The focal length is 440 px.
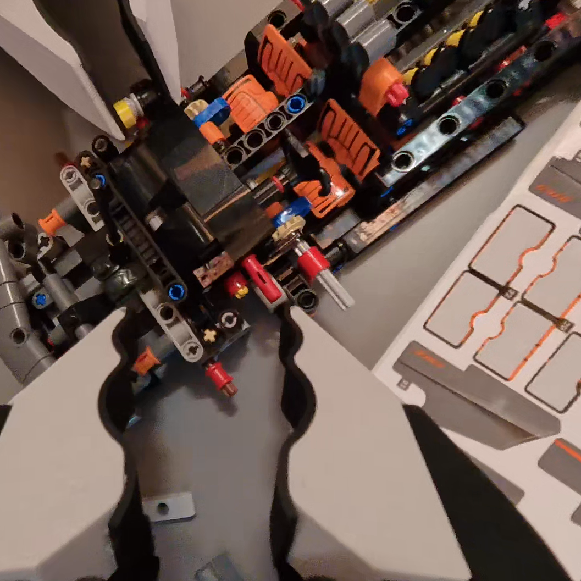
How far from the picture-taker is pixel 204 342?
14.3cm

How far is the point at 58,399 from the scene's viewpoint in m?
0.082

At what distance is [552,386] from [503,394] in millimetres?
14

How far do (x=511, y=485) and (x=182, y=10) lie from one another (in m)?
0.220

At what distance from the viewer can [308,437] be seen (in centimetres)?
8.3

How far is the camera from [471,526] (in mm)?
70

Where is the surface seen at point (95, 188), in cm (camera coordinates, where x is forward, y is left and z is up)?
(14.1, 6.5, 3.2)

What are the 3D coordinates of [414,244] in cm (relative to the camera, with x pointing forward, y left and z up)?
(17.3, -4.1, 1.4)

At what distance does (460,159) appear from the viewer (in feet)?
0.562

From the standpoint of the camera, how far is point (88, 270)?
0.153 metres

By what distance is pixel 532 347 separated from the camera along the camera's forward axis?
0.164 metres

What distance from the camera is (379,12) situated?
15.1 cm

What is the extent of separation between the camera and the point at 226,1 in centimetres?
19.7

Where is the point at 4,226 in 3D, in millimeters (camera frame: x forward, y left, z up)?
(146, 103, 23)
